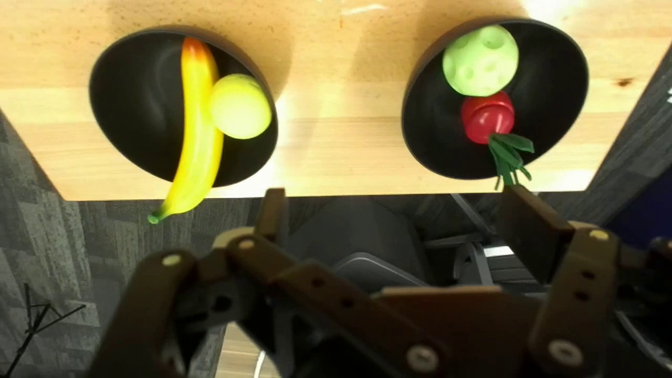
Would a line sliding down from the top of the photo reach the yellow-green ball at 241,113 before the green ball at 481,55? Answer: no
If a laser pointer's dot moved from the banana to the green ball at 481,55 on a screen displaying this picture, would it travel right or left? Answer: right
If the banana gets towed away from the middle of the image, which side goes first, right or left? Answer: left
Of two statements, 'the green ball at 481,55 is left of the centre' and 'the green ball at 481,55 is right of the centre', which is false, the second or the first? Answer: the first
